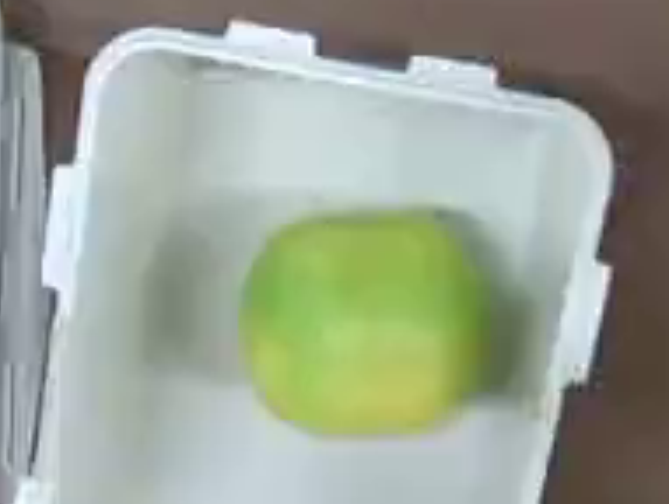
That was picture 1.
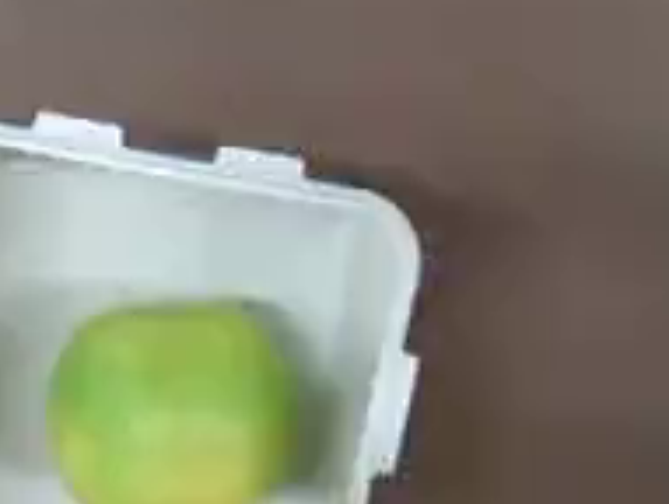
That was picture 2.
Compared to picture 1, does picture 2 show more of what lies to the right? Yes
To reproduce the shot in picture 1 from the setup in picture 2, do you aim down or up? Down
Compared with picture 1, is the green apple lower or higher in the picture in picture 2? Lower
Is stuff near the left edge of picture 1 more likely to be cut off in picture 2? Yes
